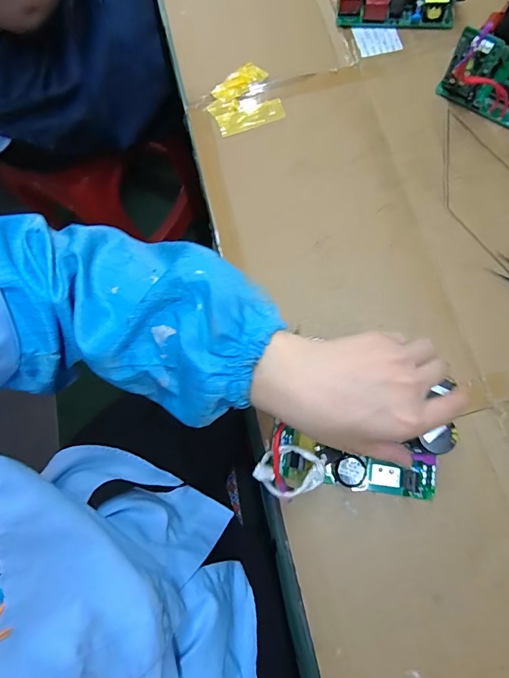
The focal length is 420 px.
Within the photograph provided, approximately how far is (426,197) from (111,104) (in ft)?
1.723

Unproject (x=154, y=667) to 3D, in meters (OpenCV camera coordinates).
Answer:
(-0.062, 0.205, 0.277)

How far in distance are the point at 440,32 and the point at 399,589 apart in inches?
23.39

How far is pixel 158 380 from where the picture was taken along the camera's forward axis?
288 millimetres

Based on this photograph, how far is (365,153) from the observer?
42.9cm

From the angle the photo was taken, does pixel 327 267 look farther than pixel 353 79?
No

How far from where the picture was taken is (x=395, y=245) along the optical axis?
40.5 centimetres

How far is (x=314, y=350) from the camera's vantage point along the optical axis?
0.260 meters

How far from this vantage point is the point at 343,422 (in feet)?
0.833

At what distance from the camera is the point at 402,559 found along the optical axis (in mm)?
329

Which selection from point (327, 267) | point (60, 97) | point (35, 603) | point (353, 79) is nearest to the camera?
point (35, 603)

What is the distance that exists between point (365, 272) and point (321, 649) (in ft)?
1.033

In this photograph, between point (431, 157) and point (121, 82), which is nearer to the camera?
point (431, 157)

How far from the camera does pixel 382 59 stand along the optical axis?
46.9 cm

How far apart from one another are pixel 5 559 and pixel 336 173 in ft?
1.344

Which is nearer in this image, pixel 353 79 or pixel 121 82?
pixel 353 79

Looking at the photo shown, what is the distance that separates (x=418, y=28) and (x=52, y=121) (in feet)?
1.787

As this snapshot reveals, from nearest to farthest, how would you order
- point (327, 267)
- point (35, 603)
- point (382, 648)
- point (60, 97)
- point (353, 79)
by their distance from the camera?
point (35, 603) → point (382, 648) → point (327, 267) → point (353, 79) → point (60, 97)

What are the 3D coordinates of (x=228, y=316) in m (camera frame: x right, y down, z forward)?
(-0.015, -0.015, 0.252)

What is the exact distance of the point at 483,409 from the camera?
0.359 meters

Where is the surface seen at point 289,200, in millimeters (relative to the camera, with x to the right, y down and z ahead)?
(37, -145, 422)

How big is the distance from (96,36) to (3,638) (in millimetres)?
768

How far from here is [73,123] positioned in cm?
67.0
